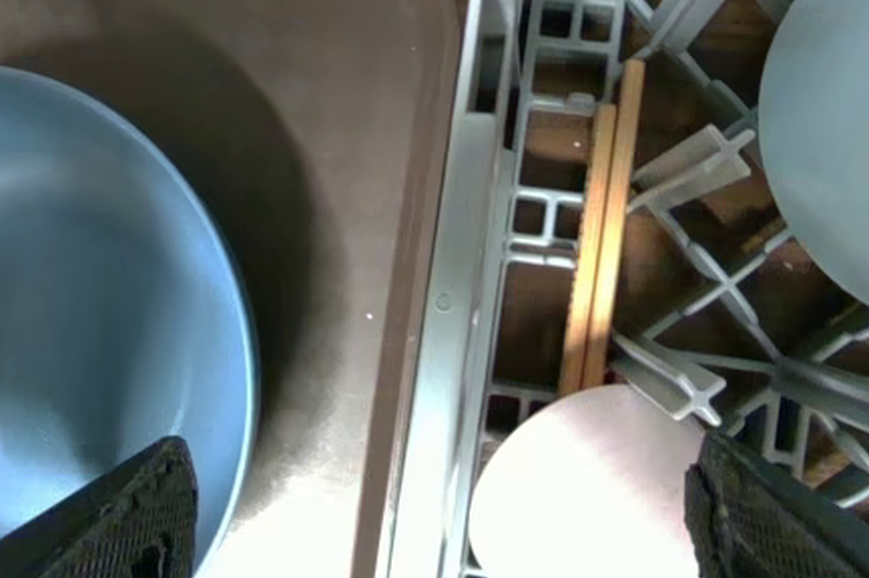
Straight-line range from the fingertips to the brown tray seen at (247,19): 21 centimeters.
